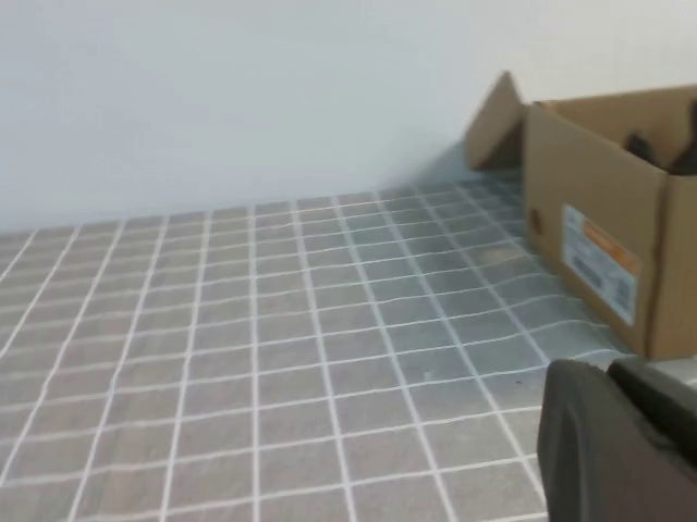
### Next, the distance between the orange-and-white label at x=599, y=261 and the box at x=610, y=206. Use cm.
~4.5 centimeters

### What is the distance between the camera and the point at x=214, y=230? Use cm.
~70.2 centimeters

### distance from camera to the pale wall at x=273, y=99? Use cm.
~71.5 centimeters

